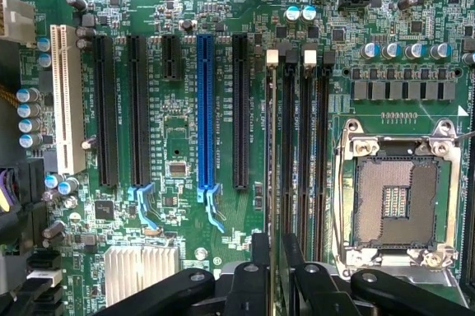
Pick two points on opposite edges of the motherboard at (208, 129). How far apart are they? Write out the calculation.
True size ≈ 27.0 cm
Edge pixels: (22, 135), (470, 122)
Size in pixels = √((470 - 22)² + (135 - 122)²) = 448 px
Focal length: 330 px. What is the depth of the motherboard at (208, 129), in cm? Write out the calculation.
Depth = focal length · true size / size in pixels = 330 · 27.0 / 448 = 19.9 cm
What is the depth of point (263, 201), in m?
0.203
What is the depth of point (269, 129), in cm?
19.8
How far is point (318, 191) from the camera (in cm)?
19.9
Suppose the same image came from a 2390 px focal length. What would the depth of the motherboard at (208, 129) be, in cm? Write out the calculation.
Depth = focal length · true size / size in pixels = 2390 · 27.0 / 448 = 144.0 cm
